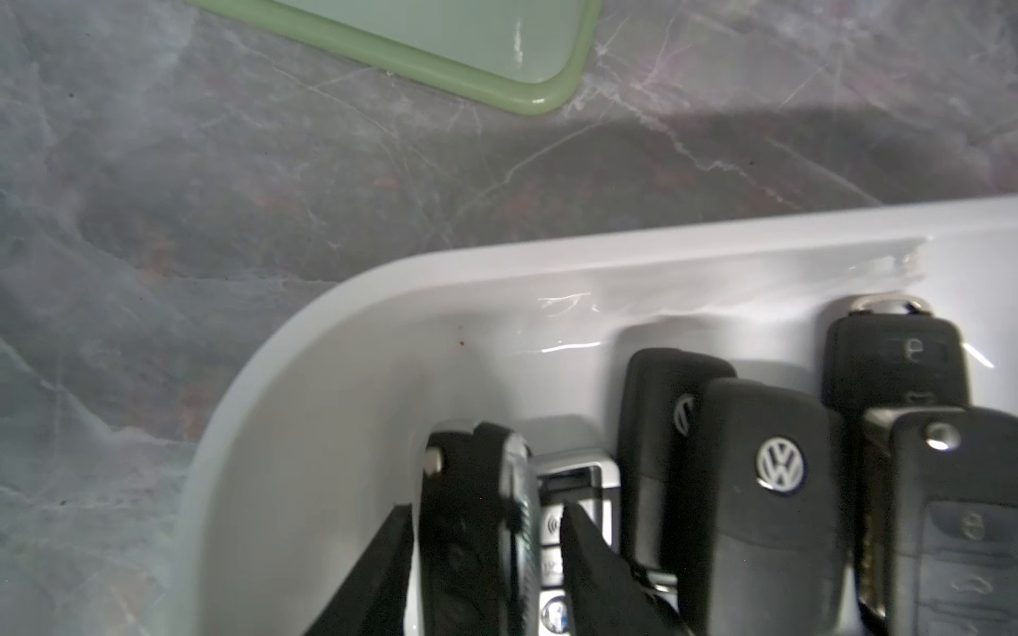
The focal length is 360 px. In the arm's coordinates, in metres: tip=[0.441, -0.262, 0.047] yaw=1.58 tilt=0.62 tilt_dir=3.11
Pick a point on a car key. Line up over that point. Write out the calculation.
Car key: pixel (467, 496)
Spot straight below the gripper: (493, 521)
Gap right in the picture ~ -0.007 m
Gap up in the picture ~ 0.008 m
Picture right, in the arm's axes = (cos(yaw), sin(yaw)) = (cos(1.58), sin(1.58)) = (-0.009, 1.000)
Picture up, in the arm's axes = (-sin(yaw), cos(yaw)) = (-1.000, -0.009)
Move = gap right * picture right + gap up * picture up = -0.007 * (-0.009, 1.000) + 0.008 * (-1.000, -0.009) = (-0.008, -0.007) m
New position = tip + move = (0.441, -0.262) + (-0.008, -0.007) = (0.433, -0.269) m
Length of the move = sqrt((-0.008)**2 + (-0.007)**2) = 0.011 m
Already lined up (within 0.02 m)? 0.011 < 0.02, so yes
